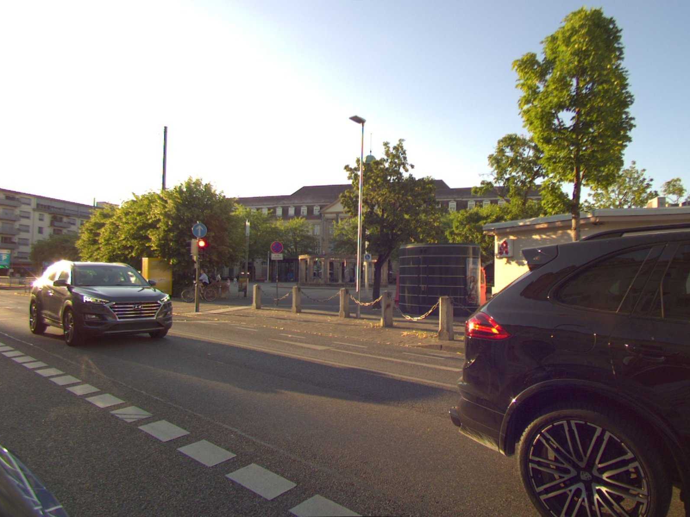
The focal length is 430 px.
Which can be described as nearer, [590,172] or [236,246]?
[590,172]

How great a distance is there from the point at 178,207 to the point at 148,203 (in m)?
3.51

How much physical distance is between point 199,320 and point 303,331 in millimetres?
4693

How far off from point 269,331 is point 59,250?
2678 inches

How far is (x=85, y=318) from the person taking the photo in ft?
27.7

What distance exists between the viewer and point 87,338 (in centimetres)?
939

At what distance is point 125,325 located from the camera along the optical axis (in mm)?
8676

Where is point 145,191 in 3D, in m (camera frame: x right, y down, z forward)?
(-14.29, -4.62, 31.33)

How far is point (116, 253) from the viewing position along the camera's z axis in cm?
3099

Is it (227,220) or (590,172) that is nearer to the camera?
(590,172)

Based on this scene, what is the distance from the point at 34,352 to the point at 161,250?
2012cm

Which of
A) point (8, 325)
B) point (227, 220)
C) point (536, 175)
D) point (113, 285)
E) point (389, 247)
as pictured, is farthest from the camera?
point (227, 220)

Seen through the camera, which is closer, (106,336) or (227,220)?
(106,336)

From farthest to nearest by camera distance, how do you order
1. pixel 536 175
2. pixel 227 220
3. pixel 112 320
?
pixel 227 220
pixel 536 175
pixel 112 320

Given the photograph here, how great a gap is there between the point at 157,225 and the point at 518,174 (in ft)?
74.4

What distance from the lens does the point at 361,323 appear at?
1391cm

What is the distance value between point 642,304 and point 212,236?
2525 cm

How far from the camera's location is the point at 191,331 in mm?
11350

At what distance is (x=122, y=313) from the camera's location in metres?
8.83

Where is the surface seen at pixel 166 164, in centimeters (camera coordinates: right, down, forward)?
(-1170, -599, 2861)

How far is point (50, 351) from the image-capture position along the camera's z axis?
26.0ft

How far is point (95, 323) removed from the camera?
8447 millimetres

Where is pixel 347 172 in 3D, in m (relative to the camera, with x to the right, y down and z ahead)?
(0.13, -3.99, 20.65)
